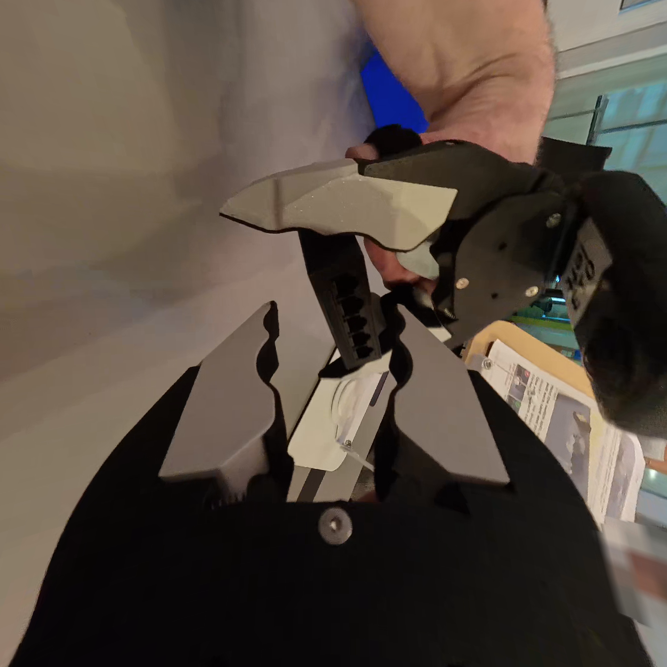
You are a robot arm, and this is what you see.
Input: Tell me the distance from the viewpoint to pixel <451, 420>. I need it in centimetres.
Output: Looks like 7.4 centimetres.
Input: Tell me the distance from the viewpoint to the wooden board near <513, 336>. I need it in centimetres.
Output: Looks like 35.6 centimetres.
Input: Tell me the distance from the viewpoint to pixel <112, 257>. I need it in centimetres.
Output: Looks like 17.5 centimetres.
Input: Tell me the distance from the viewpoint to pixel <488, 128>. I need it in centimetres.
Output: Looks like 13.3 centimetres.
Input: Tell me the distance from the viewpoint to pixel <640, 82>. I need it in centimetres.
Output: Looks like 335.7 centimetres.
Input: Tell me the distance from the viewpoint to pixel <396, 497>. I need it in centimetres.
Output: Looks like 5.7 centimetres.
